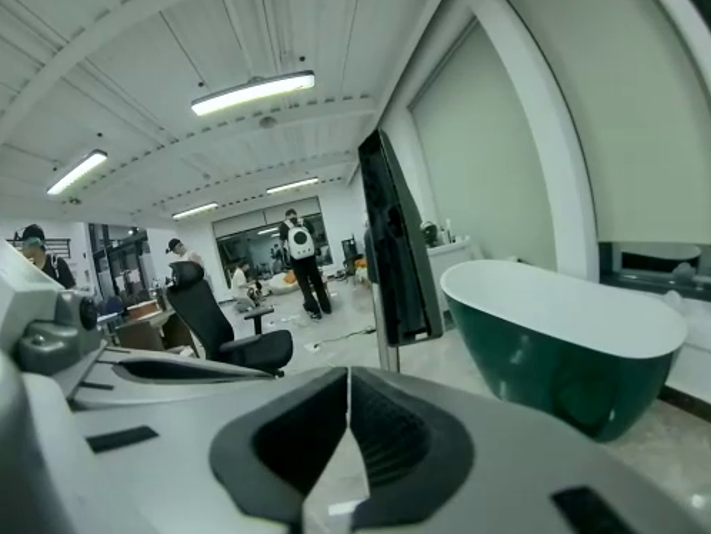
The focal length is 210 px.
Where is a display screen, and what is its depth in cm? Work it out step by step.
Location: (397, 240)
Endpoints: (372, 241), (420, 230)
Apparent size = √((420 - 372)² + (241 - 230)²) = 49 px
True size ≈ 5.0 cm
Depth = focal length · true size / apparent size = 210 · 5.0 / 49 = 21.4 cm
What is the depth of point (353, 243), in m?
4.936
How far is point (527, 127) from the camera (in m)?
1.092
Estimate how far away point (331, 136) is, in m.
3.453
